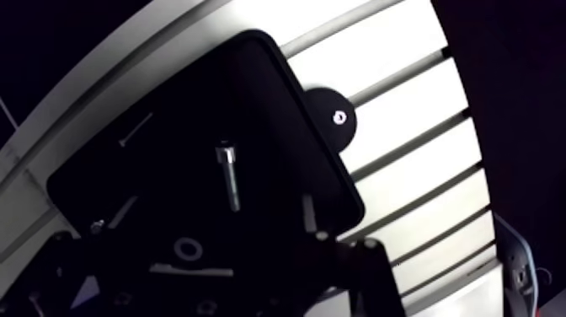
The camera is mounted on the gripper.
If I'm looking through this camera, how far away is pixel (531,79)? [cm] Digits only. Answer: 108.6
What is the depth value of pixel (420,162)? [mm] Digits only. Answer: 226
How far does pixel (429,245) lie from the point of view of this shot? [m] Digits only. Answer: 0.263
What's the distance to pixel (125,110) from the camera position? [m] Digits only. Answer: 0.182
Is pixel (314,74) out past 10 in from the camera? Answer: No.
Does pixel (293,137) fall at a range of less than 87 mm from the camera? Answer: No.
